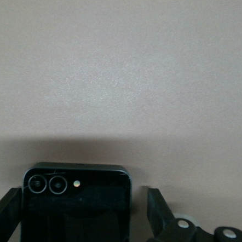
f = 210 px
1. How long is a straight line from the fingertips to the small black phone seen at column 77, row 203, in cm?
3.0 cm
